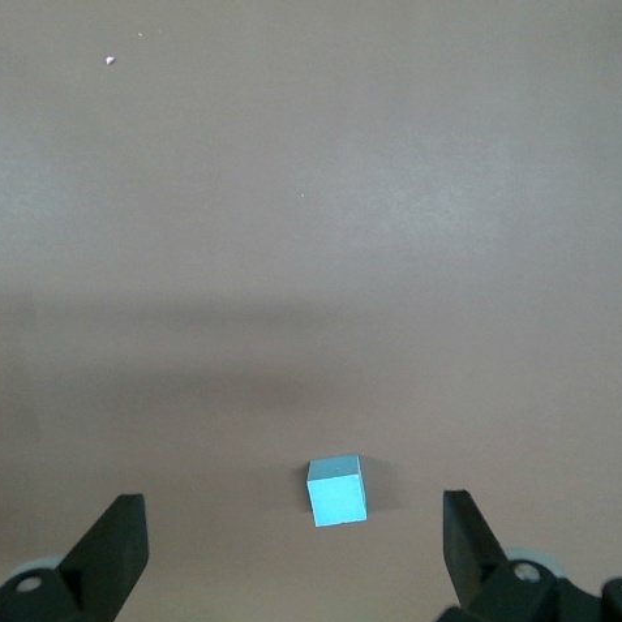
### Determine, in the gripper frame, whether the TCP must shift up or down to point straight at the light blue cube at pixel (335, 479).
It's down in the gripper's frame.

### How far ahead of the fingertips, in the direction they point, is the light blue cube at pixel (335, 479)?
About 39.9 centimetres along the axis.

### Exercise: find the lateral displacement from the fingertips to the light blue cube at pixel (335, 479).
Estimate: 2.2 centimetres right.

